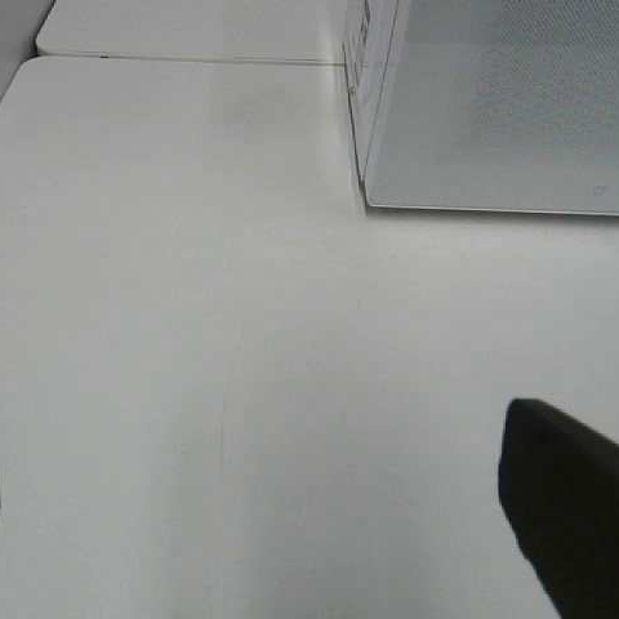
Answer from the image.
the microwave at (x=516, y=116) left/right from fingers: 19.8 centimeters right
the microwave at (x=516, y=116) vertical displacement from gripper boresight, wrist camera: 2.1 centimeters up
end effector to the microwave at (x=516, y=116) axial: 35.8 centimeters
